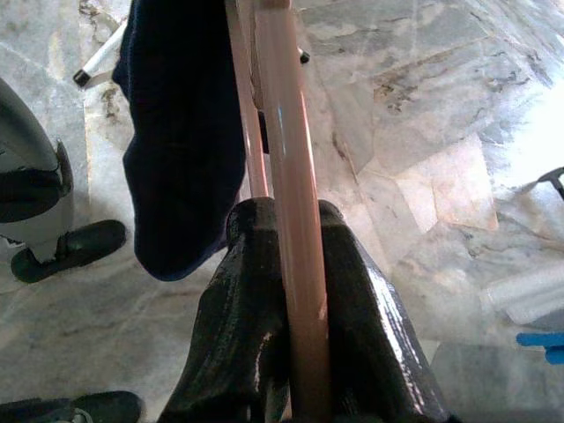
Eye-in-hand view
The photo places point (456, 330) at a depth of 84.9 centimeters.
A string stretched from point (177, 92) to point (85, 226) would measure 61.7 centimeters.
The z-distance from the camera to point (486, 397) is 81.2 centimeters.
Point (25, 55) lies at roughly 81.6 centimeters from the camera.
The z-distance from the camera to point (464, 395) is 80.0 centimeters.
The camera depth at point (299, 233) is 5.7 centimeters.
